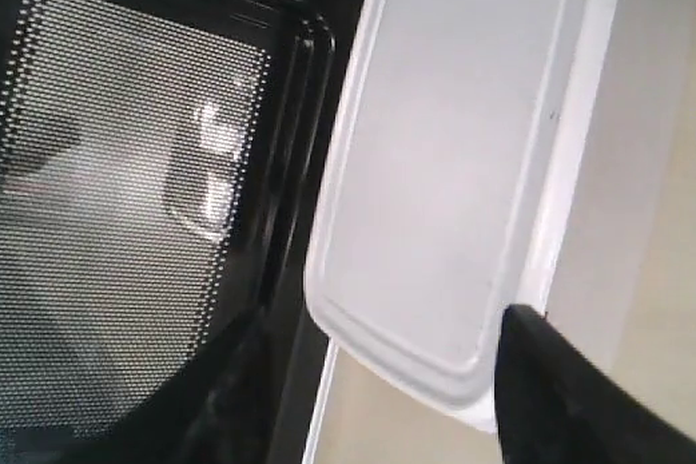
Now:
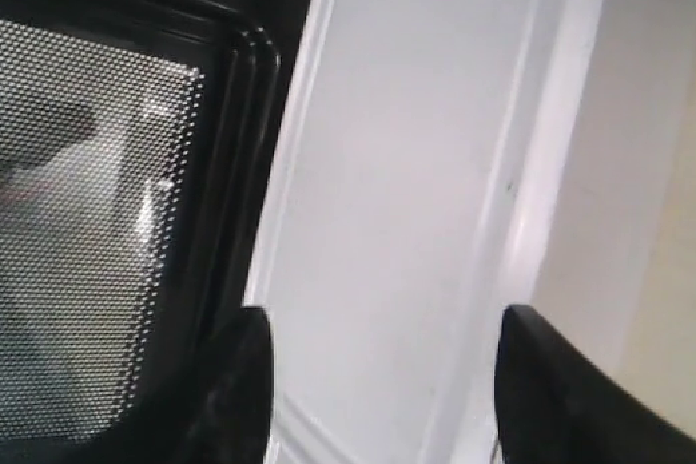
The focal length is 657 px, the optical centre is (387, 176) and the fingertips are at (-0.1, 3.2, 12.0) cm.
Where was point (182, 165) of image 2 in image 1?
[249, 140]
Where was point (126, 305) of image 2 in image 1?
[186, 279]
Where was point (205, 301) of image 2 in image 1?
[264, 266]
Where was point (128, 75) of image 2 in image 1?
[205, 53]
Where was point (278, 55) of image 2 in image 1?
[333, 38]
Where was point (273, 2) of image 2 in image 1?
out of view
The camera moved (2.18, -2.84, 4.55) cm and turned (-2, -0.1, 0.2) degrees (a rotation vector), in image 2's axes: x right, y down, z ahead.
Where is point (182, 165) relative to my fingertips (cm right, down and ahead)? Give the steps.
Same point in image 1: (249, 140)
Lens distortion: small
Corrected for the turn = (249, 140) rotated by (2, 0.1, -0.2) degrees = (250, 117)
Parallax in x = 250 − 182 = 68 px
Pixels from centre = 250 − 387 = -137 px
Depth = (focal length × move right − pixels from centre × move ahead) / parallax = (657 × 2.18 − (-137) × 4.55) / 68 = (1432.26 − (-623.35)) / 68 = 2055.61 / 68 = 30.2 cm
Right of the camera = (x − centre x) × depth / focal length = (182 − 387) × 30.2 / 657 = -9.4 cm
Down from the camera = (y − centre y) × depth / focal length = (165 − 176) × 30.2 / 657 = -0.5 cm
Offset = (right, down, depth) − fingertips = (-9.4, -0.5, 30.2) − (-0.1, 3.2, 12.0) = (-9.3, -3.7, 18.2) cm
Between the fingers? no
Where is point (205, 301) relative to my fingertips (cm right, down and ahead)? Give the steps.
Same point in image 1: (264, 266)
Lens distortion: small
Corrected for the turn = (264, 266) rotated by (2, 0.1, -0.2) degrees = (266, 243)
Parallax in x = 266 − 205 = 61 px
Pixels from centre = 266 − 387 = -121 px
Depth = (focal length × move right − pixels from centre × move ahead) / parallax = (657 × 2.18 − (-121) × 4.55) / 61 = (1432.26 − (-550.55)) / 61 = 1982.81 / 61 = 32.5 cm
Right of the camera = (x − centre x) × depth / focal length = (205 − 387) × 32.5 / 657 = -9.0 cm
Down from the camera = (y − centre y) × depth / focal length = (301 − 176) × 32.5 / 657 = 6.2 cm
Offset = (right, down, depth) − fingertips = (-9.0, 6.2, 32.5) − (-0.1, 3.2, 12.0) = (-8.9, 3.0, 20.5) cm
Between the fingers? no
